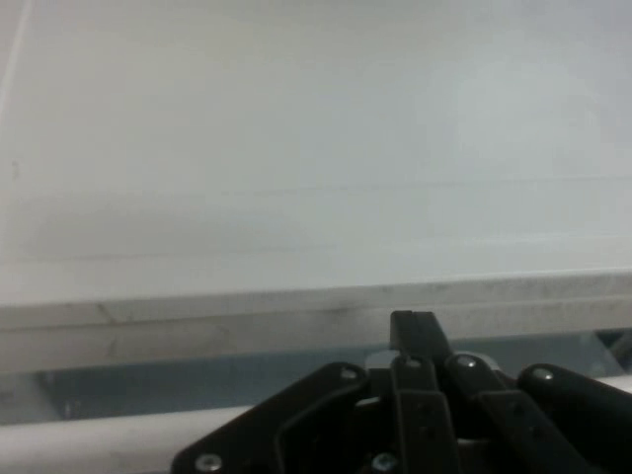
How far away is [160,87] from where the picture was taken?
30.5 cm

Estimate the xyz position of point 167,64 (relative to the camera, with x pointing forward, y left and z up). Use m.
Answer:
(0.317, 0.079, 0.091)

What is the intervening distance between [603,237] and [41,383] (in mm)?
262

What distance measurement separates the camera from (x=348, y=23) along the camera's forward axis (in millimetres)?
356

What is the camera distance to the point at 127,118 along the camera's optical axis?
29.0 cm

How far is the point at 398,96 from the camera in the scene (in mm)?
319

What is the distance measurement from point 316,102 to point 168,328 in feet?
0.457

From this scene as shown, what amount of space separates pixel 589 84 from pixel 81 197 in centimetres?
27.5

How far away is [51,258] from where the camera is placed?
237 millimetres

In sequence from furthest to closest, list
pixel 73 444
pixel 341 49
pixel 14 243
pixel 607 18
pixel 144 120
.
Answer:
pixel 607 18
pixel 341 49
pixel 144 120
pixel 14 243
pixel 73 444

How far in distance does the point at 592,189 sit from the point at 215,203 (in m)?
0.178

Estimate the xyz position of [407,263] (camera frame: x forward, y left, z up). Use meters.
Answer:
(0.251, -0.038, -0.011)

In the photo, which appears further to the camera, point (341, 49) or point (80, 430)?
point (341, 49)

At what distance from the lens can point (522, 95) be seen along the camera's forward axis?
32.8 cm

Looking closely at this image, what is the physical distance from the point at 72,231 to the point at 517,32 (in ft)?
0.917

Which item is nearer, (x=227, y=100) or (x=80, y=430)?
(x=80, y=430)

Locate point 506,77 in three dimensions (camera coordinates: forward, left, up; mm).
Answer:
(337, -106, 89)

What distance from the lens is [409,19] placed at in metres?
0.364

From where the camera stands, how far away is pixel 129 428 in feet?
0.711

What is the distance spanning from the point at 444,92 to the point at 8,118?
218 mm

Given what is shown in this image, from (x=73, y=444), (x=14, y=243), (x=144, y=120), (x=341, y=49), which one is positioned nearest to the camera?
(x=73, y=444)

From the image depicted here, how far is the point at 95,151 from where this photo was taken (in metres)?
0.274

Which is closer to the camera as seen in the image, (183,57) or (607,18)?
(183,57)
